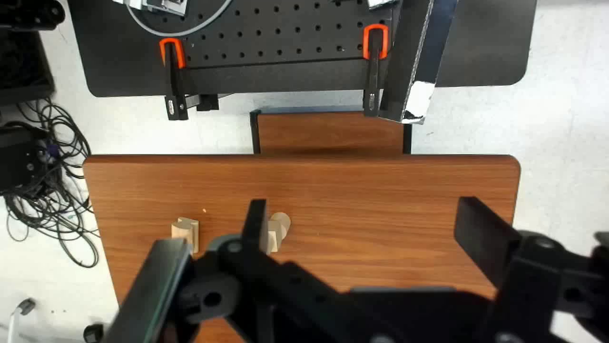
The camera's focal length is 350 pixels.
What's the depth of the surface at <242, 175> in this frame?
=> 47.2 cm
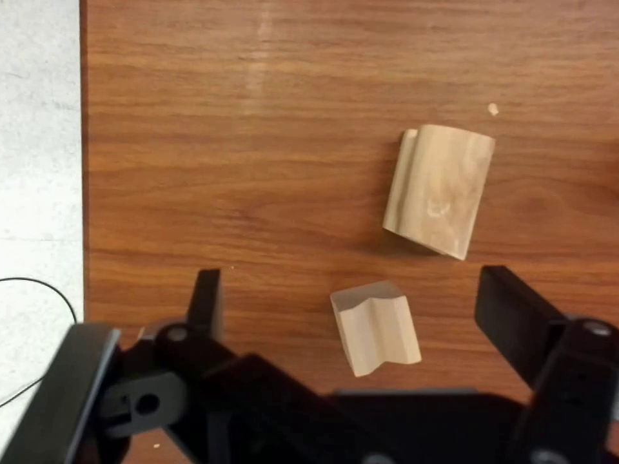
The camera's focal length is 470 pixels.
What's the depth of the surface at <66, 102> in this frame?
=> 88.5 cm
